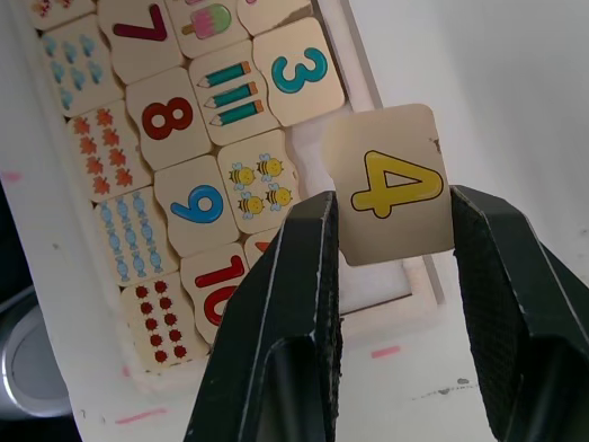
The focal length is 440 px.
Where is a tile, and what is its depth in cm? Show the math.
Position in the image: (293, 54)
Edge pixels: (281, 28), (313, 116)
Apparent size = √((313 - 281)² + (116 - 28)²) = 94 px
Actual size ≈ 3.5 cm
Depth = focal length · actual size / apparent size = 440 · 3.5 / 94 = 16.4 cm
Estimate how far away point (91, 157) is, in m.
0.18
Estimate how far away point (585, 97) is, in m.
0.16
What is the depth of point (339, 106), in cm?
16.5
